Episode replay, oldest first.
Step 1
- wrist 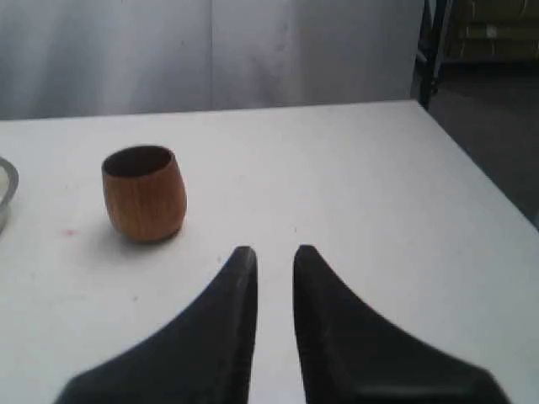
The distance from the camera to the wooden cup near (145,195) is 14.6 inches.
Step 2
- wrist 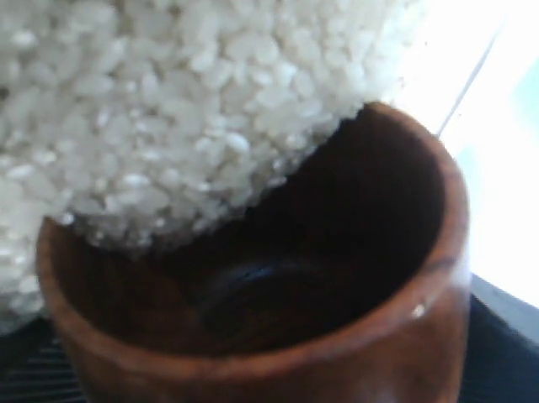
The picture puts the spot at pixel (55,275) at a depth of 2.7 inches.
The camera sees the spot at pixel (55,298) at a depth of 2.6 inches.
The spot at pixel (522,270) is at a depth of 18.3 inches.
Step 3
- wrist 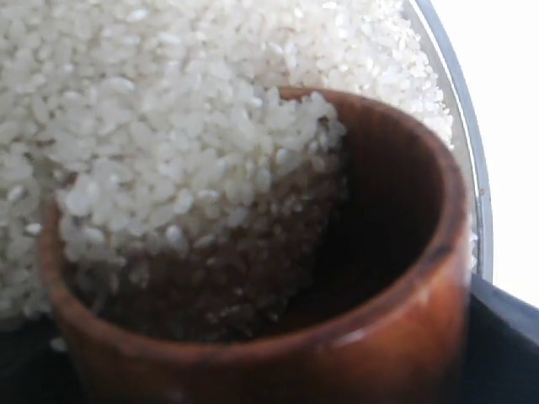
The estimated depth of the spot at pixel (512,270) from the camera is 8.0 inches.
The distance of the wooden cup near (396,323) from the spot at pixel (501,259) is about 6.7 inches.
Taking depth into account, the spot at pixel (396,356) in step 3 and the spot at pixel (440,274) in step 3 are 0.5 inches apart.
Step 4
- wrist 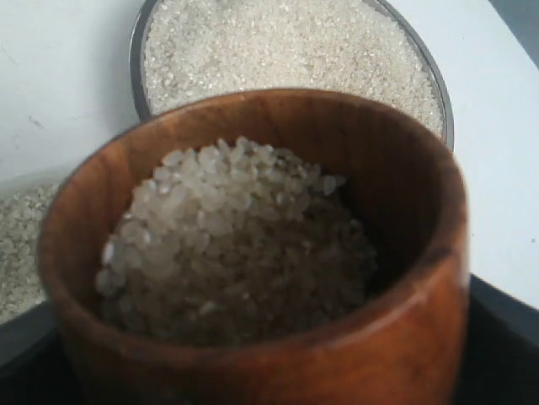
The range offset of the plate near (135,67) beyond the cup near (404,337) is 7.3 inches.
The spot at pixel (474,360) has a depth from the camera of 3.2 inches.
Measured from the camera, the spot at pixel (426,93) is 12.5 inches away.
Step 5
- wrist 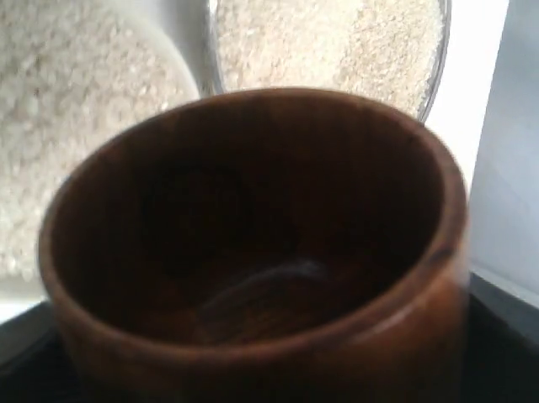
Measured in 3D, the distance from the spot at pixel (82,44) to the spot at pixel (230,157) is 3.8 inches.
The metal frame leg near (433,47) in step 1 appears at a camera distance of 36.3 inches.
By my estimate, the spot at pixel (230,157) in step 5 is 4.3 inches from the camera.
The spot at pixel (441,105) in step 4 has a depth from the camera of 12.4 inches.
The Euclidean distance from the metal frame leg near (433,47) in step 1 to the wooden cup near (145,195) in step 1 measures 31.1 inches.
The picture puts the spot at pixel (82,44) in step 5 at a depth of 6.5 inches.
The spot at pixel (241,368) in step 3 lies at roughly 2.1 inches from the camera.
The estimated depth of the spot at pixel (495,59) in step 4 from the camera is 16.1 inches.
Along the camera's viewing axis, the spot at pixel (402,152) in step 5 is 3.6 inches out.
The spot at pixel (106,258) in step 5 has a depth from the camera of 3.7 inches.
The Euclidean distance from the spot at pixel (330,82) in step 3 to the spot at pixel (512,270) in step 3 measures 6.1 inches.
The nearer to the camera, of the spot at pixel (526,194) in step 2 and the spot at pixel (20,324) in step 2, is the spot at pixel (20,324) in step 2.
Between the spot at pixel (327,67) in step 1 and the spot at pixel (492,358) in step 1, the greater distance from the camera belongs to the spot at pixel (327,67) in step 1.
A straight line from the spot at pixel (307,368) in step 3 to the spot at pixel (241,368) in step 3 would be 0.3 inches long.
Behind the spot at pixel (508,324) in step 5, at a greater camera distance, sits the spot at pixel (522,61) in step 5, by 22.1 inches.
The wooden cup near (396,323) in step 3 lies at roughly 2.3 inches from the camera.
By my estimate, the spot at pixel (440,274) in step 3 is 2.4 inches from the camera.
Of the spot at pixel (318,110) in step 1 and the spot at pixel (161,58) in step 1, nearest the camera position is the spot at pixel (318,110) in step 1.
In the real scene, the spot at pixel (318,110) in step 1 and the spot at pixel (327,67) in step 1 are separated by 7.2 inches, point to point.
